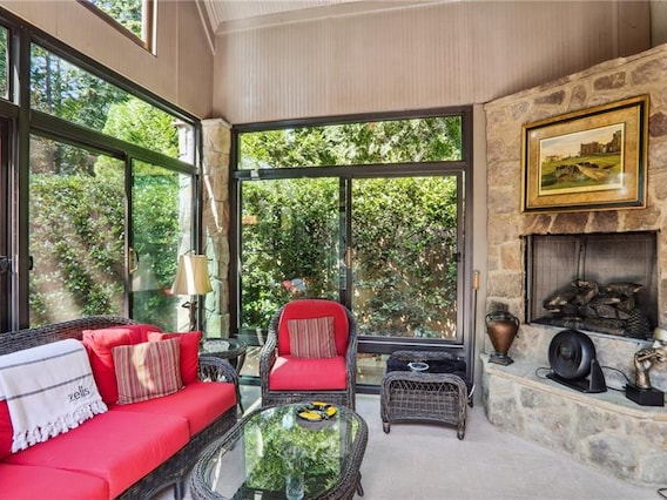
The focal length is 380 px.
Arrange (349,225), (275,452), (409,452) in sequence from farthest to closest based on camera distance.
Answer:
(349,225) → (409,452) → (275,452)

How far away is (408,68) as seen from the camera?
12.4 ft

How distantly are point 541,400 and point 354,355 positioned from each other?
1397 millimetres

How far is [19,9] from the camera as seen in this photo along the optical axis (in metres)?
2.24

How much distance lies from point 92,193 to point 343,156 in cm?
230

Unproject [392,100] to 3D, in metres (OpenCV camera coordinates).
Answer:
(0.58, -1.48, 3.81)

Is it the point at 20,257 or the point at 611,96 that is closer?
the point at 20,257

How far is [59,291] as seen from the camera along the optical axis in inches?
101

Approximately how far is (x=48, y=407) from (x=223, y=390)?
960 mm

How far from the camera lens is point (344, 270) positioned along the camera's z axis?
400 centimetres

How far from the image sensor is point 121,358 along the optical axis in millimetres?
2327

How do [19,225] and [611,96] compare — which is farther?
[611,96]

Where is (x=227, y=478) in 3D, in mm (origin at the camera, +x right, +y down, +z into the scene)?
(-468, 1003, 1673)

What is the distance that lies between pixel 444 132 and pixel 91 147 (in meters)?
3.09

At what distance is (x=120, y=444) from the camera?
1793 mm

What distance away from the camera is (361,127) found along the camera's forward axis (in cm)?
396

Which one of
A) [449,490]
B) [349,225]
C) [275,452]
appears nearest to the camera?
[275,452]

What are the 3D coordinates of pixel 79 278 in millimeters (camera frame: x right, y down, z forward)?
(-1831, 207, 2721)

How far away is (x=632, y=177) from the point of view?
2.76m

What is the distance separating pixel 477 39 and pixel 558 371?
299 centimetres

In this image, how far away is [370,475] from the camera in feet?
7.74

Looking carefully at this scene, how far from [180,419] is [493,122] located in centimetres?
344
